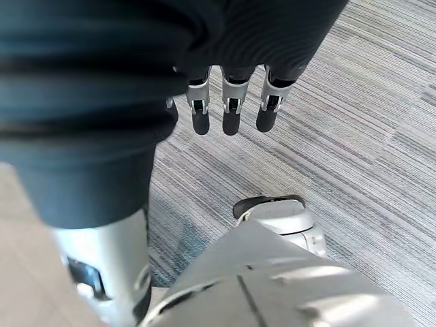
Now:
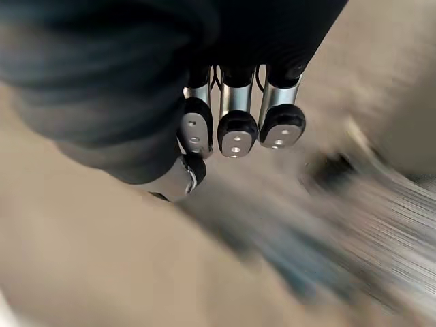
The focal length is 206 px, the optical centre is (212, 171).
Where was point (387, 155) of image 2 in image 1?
[299, 194]
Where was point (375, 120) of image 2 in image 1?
[296, 162]
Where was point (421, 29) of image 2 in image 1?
[354, 87]
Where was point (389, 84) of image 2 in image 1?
[314, 132]
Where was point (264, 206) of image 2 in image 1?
[193, 220]
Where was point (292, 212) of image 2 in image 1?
[215, 230]
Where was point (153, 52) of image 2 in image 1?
on the gripper
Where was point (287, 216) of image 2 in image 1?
[210, 232]
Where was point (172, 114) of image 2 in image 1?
on the gripper
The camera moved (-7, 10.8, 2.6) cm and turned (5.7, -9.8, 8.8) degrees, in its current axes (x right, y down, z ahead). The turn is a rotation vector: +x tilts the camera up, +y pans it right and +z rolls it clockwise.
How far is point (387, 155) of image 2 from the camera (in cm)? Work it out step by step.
Same point in image 1: (299, 194)
Lens distortion: small
Without the rotation = (299, 194) rotated by (-5.7, 9.8, -8.8) degrees = (350, 200)
Shift in y = 200 - 155 = 45 px
Pixels from centre = 200 - 171 = 29 px
Depth = (focal length * move down - pixels from centre * move ahead) / shift = (206 * 10.8 - 29 * 2.6) / 45 = (2224.8 - 75.4) / 45 = 2149.4 / 45 = 47.8 cm
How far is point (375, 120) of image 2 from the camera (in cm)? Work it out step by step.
Same point in image 1: (296, 162)
Lens distortion: small
Without the rotation = (296, 162) rotated by (-5.7, 9.8, -8.8) degrees = (339, 166)
Shift in y = 166 - 120 = 46 px
Pixels from centre = 166 - 171 = -5 px
Depth = (focal length * move down - pixels from centre * move ahead) / shift = (206 * 10.8 - (-5) * 2.6) / 46 = (2224.8 - (-13)) / 46 = 2237.8 / 46 = 48.6 cm
